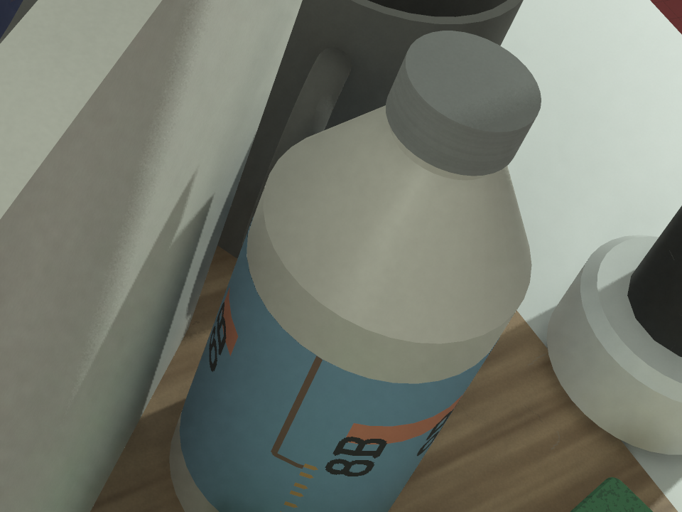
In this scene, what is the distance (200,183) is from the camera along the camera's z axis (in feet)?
0.908

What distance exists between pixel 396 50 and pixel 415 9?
87 mm

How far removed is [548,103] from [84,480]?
29.2 cm

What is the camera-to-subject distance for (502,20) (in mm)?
371

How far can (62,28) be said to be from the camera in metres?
0.152

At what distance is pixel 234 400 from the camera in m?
0.325

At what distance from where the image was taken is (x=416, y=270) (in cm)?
28.1

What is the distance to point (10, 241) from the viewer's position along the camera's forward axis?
0.456 feet

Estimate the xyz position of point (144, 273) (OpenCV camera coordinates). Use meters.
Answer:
(-0.038, 0.003, 0.253)

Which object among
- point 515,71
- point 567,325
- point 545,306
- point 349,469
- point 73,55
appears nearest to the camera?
point 73,55

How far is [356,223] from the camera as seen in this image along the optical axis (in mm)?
281

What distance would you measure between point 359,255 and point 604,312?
6.18 inches

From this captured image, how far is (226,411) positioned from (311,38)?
0.350 feet

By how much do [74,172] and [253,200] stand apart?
0.258 m

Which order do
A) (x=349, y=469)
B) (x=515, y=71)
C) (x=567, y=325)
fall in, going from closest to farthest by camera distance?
(x=515, y=71), (x=349, y=469), (x=567, y=325)

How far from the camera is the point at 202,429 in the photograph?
345 mm

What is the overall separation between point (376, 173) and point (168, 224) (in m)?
0.049

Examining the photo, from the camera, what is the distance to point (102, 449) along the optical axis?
319 millimetres

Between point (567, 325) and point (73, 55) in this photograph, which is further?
point (567, 325)

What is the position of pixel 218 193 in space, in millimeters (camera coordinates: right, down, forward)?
(-30, -15, 320)

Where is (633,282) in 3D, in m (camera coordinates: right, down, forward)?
(0.094, 0.009, 0.424)

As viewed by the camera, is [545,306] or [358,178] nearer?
[358,178]
